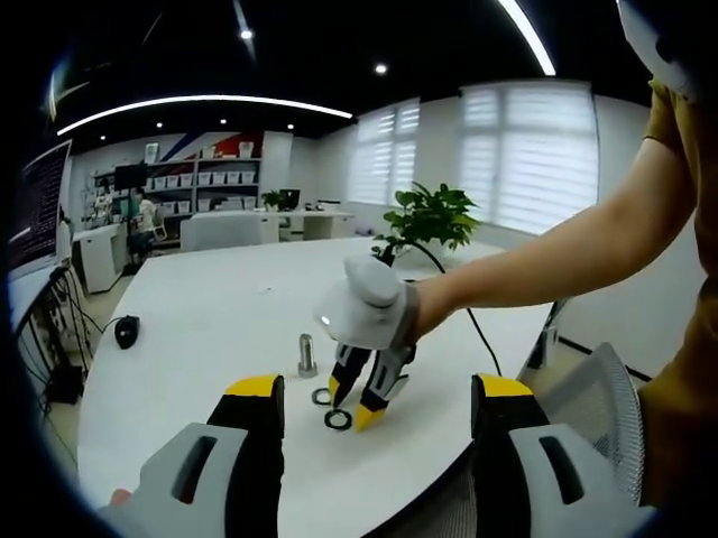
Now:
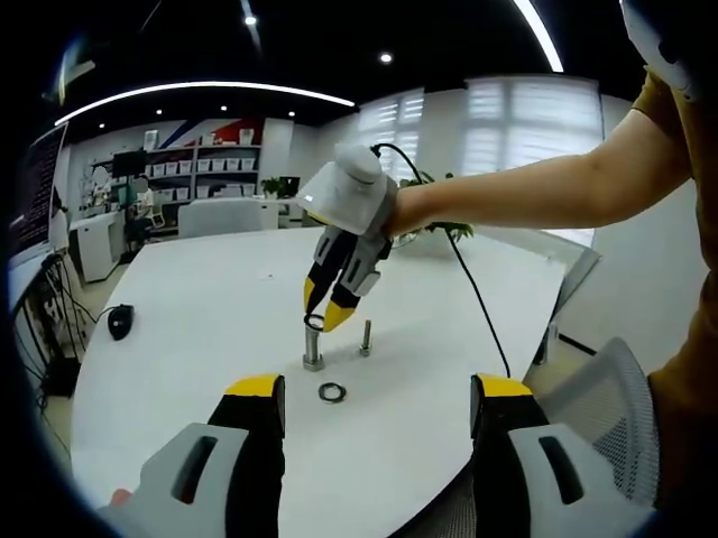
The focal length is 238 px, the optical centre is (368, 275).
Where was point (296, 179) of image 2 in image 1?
[296, 192]
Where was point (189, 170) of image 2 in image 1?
[190, 184]
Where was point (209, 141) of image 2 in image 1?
[209, 155]
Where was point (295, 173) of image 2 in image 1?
[295, 185]
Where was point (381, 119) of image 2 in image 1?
[379, 130]
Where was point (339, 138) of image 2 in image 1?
[338, 150]
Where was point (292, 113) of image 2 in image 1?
[291, 126]
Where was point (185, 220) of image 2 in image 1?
[187, 234]
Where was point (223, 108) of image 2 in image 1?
[223, 121]
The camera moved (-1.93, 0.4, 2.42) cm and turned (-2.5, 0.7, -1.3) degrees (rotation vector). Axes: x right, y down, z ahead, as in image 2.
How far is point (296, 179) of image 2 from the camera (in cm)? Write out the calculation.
Match in image 1: (296, 192)
Lens distortion: too large to triangulate
Depth by eye ~ 291.0 cm
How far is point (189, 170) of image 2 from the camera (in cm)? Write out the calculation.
Match in image 1: (190, 184)
Lens distortion: too large to triangulate
Depth by eye ~ 258.3 cm
